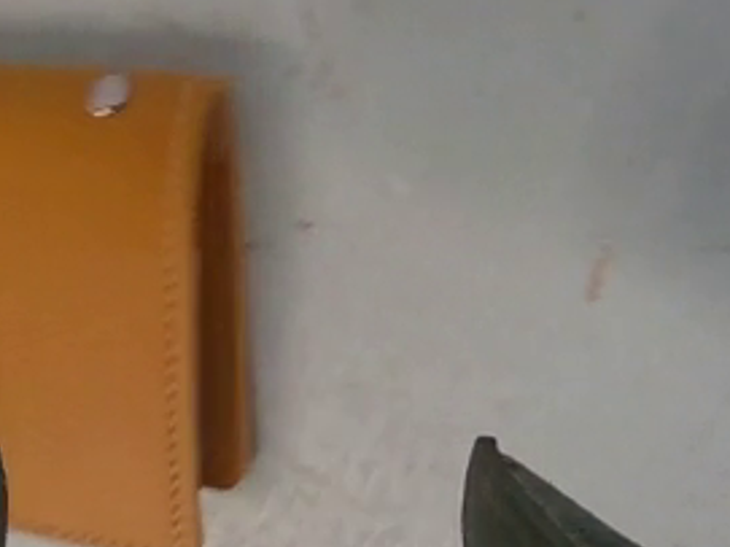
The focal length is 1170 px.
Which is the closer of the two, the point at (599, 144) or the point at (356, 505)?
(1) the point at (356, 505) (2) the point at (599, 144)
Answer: (2)
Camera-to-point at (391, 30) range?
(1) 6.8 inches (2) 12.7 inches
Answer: (1)
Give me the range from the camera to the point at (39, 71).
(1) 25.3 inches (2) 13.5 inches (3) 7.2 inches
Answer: (3)
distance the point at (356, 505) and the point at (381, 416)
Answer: 0.7 inches
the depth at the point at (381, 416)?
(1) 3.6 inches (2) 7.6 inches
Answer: (2)
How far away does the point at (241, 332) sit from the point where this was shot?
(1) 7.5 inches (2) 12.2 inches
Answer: (1)
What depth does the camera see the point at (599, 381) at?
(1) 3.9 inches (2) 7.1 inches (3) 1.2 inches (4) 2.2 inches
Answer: (2)
